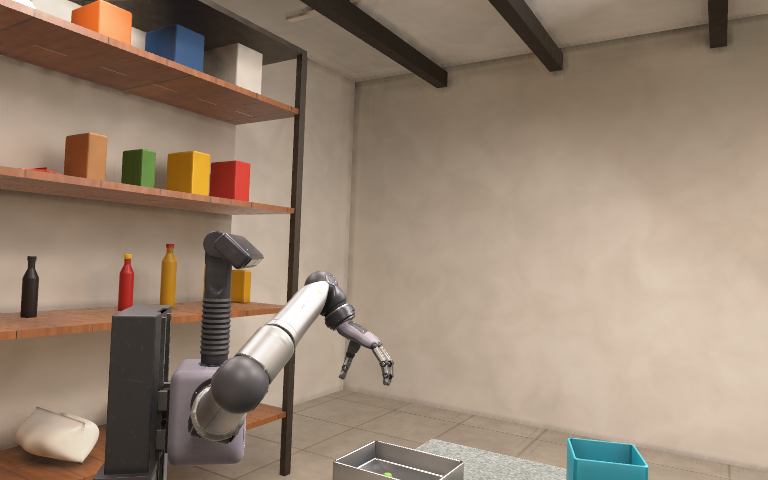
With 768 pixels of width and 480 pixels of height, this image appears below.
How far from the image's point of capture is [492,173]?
4.587 m

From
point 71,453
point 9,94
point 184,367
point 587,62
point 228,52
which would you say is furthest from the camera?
point 587,62

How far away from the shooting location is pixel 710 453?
3.684 m

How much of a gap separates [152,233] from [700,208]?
3.565 m

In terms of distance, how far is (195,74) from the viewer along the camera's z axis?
2606 mm

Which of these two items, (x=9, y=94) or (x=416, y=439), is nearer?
(x=9, y=94)

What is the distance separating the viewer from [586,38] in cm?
413.7

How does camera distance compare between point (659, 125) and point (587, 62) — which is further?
point (587, 62)

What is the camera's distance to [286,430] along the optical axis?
3.178 m

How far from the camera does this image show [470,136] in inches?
185.30

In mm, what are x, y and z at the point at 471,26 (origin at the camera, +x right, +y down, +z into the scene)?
(640, -1562, 3999)

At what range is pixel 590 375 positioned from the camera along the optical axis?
410.7cm

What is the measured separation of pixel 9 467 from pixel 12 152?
135.1 centimetres

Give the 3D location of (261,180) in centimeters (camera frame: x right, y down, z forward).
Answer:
(-96.4, -46.8, 430.2)

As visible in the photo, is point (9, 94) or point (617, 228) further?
point (617, 228)

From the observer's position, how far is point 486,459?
1378 millimetres

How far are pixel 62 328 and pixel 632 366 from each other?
3606mm

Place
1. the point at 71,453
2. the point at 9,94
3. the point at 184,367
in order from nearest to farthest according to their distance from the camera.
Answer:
the point at 184,367 → the point at 71,453 → the point at 9,94

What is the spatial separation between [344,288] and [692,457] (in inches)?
121.96

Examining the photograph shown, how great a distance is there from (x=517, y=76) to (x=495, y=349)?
7.410ft

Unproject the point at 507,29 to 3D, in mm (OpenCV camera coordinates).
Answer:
(910, -1551, 4028)

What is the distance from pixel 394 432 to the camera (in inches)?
159.08

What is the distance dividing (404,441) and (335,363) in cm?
146.9
